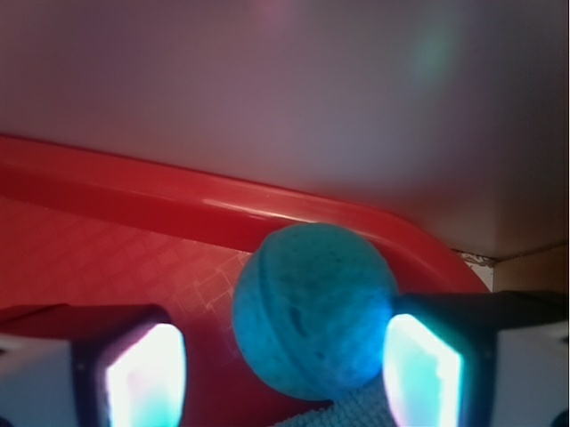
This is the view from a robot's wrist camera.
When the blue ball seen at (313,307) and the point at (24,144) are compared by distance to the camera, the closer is the blue ball seen at (313,307).
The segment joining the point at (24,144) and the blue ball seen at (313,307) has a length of 11 centimeters.
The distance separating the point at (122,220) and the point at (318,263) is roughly 7 centimeters.
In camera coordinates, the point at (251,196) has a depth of 9 centimeters.
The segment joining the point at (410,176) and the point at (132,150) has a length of 8 centimeters.
